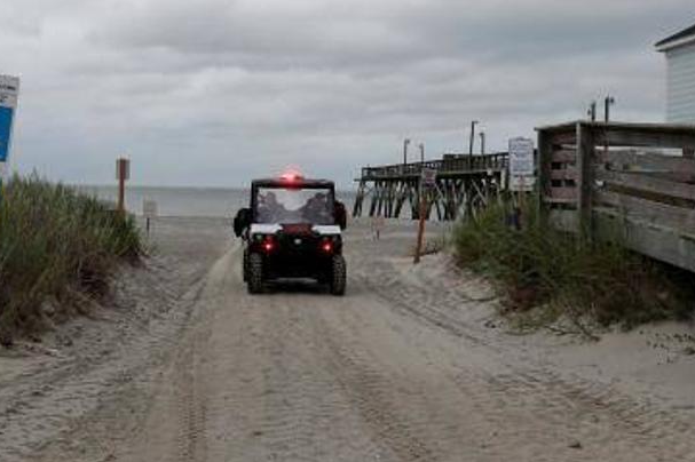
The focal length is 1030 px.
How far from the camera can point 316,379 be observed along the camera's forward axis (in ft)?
29.1

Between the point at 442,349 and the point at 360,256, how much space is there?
13.3 metres

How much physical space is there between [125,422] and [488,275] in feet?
28.0

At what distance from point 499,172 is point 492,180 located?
1.25m

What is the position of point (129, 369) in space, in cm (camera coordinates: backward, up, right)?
(-941, -126, -199)

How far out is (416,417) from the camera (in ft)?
24.1

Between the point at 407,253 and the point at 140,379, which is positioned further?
the point at 407,253

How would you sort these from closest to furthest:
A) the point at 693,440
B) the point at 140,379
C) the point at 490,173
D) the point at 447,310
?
the point at 693,440, the point at 140,379, the point at 447,310, the point at 490,173

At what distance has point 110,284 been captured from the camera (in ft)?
45.7

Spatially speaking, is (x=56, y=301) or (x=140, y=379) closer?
(x=140, y=379)

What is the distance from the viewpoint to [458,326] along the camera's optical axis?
12.7 metres

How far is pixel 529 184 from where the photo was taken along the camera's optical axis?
1579 centimetres

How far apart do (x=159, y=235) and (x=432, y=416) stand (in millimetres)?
24463

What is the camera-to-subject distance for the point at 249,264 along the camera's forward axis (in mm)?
16987

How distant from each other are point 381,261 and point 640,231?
1122cm

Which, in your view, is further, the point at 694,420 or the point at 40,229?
the point at 40,229

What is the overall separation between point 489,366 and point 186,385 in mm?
2834

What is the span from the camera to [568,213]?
13574mm

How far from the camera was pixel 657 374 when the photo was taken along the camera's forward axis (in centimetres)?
887

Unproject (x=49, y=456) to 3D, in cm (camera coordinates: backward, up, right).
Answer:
(-619, -135, -179)

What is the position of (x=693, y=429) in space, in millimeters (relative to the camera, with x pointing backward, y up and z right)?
(-7088, -1321, 2303)

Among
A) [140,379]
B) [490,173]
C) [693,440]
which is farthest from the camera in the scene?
[490,173]

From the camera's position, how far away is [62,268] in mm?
11633
